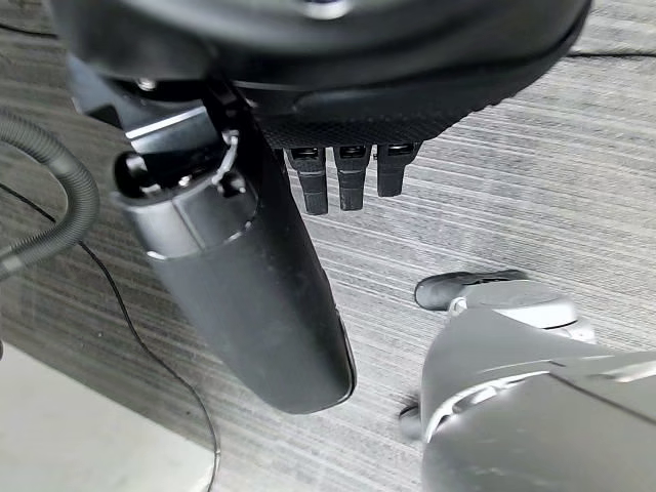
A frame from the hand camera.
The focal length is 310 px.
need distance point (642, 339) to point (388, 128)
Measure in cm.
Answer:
66.9 centimeters
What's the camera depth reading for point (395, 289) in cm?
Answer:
59.9 centimeters
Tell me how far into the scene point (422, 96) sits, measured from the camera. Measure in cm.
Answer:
5.6 centimeters
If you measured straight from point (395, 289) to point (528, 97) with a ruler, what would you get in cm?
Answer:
39.1 centimeters
